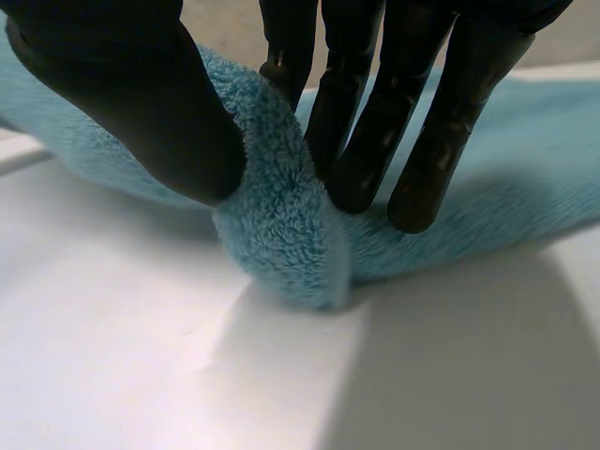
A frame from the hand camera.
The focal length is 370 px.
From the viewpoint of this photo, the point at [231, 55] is 714 millimetres away.
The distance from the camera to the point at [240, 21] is 675 millimetres.
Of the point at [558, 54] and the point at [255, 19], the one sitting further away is the point at [255, 19].
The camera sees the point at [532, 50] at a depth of 537 millimetres.
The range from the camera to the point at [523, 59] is 546 millimetres.
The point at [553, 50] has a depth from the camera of 528 millimetres.
